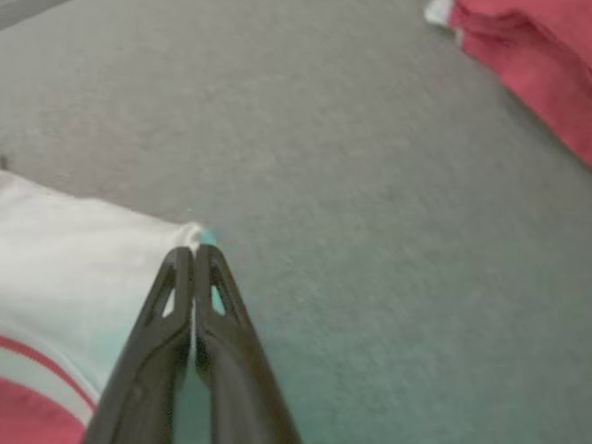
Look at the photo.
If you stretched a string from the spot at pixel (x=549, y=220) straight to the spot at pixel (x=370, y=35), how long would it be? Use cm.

Roughly 12.7 centimetres in a straight line.

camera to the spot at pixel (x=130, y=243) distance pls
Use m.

The spot at pixel (x=130, y=243) sits about 0.134 metres away.

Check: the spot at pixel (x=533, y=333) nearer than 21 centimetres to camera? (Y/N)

Y

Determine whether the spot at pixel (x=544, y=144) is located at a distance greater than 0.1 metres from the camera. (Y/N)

Y

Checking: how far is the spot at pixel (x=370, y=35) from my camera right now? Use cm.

Estimated at 24.4 centimetres.

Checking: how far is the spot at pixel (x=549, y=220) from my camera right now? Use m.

Depth: 0.181 metres.

